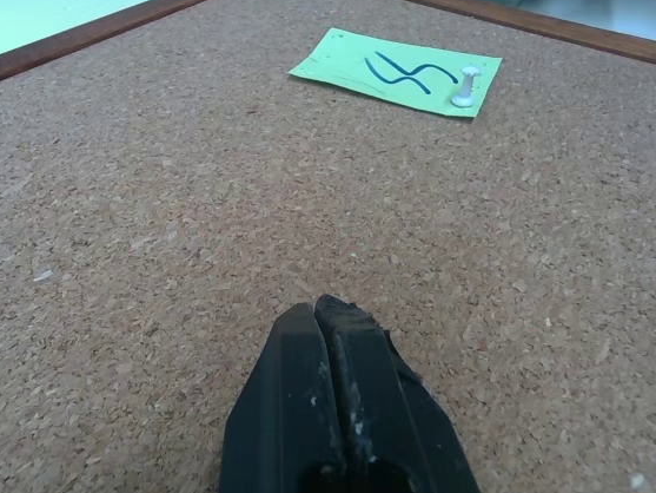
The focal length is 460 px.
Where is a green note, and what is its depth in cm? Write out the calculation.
Pixel: (409, 74)
Edges: (309, 57), (488, 89)
Size in the image = sqrt((488 - 309)^2 + (89 - 57)^2) = 182 px
Real size ≈ 7.3 cm
Depth = focal length * real size / size in the image = 460 * 7.3 / 182 = 18.5 cm
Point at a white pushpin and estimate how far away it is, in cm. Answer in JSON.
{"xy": [463, 98], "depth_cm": 16.9}
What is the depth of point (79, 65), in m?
0.189
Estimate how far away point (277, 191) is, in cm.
13.6
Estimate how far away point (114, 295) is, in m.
0.111
